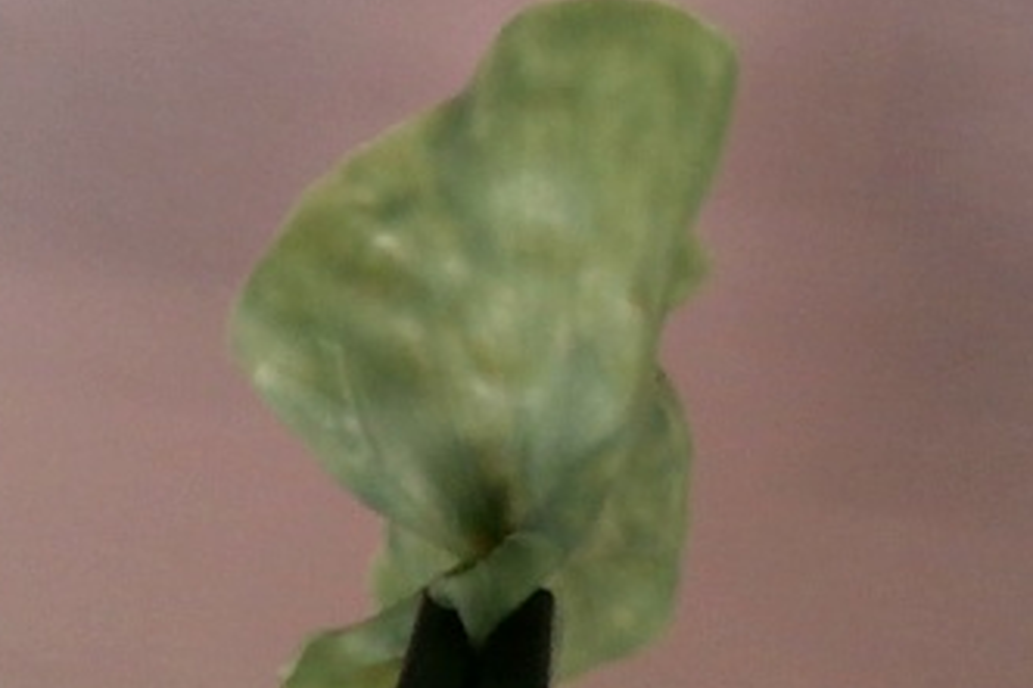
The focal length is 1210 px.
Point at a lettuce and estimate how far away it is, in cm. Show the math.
Position in the image: (449, 315)
Edge pixels: (230, 330), (666, 378)
Apparent span = √((666 − 230)² + (378 − 330)²) = 439 px
Real span ≈ 5.3 cm
Depth = focal length × real span / apparent span = 1210 × 5.3 / 439 = 14.6 cm
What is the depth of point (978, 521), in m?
0.35
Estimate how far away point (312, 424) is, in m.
0.14
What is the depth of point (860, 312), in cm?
32.7
